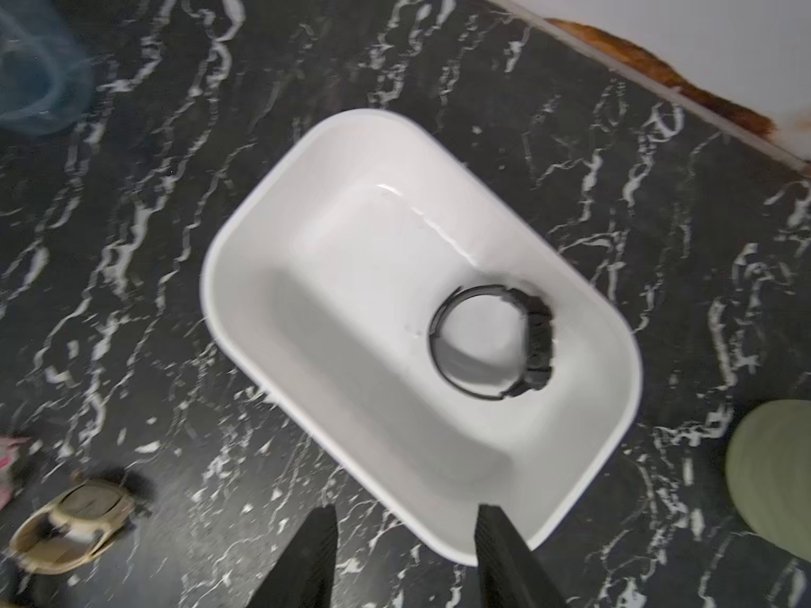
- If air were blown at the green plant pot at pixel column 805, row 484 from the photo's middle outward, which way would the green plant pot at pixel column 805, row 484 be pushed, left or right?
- right
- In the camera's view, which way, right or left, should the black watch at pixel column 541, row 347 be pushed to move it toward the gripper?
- left
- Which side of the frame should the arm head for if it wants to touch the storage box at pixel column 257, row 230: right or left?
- left
